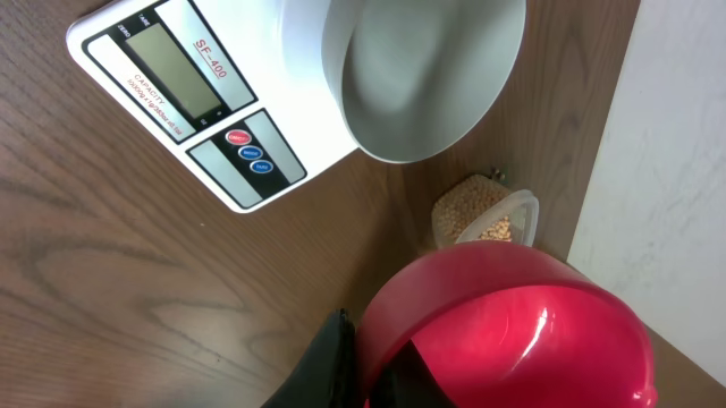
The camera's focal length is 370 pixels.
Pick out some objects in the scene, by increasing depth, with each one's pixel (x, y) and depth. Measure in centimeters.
1. white digital kitchen scale: [256, 99], 22.0 cm
2. white bowl: [408, 79], 24.6 cm
3. clear plastic container: [479, 207], 39.3 cm

